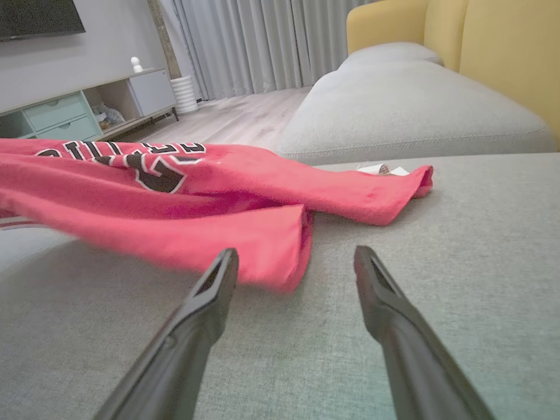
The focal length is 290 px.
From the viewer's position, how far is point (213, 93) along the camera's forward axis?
384.4cm

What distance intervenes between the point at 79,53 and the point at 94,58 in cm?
13.9

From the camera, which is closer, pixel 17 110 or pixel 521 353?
pixel 521 353

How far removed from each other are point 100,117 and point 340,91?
2.226 meters

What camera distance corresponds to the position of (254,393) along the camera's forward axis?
0.464 feet

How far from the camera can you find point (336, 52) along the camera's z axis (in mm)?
3260

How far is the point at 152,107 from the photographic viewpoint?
2.663 meters

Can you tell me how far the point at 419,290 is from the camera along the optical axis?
0.172 m

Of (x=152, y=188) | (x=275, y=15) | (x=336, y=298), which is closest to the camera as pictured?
(x=336, y=298)

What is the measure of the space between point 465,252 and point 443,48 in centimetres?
176.1

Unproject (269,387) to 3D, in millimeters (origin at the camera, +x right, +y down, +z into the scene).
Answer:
(-6, 92, 142)

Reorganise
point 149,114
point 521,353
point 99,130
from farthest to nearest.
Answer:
point 149,114, point 99,130, point 521,353

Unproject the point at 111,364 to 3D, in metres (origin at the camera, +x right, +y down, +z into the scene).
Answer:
(-0.105, 0.096, 0.174)

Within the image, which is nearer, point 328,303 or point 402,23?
point 328,303

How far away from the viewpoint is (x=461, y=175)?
29.7 cm

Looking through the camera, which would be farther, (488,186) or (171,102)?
(171,102)

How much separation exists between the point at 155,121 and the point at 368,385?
3519 millimetres

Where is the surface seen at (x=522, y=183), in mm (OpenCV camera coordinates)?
(229, -26, 260)

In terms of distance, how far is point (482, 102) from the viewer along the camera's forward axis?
589 mm

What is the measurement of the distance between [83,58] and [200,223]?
2.953 meters

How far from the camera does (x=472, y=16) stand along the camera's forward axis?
3.670ft

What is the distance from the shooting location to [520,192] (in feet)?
0.809

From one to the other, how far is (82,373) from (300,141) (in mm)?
533
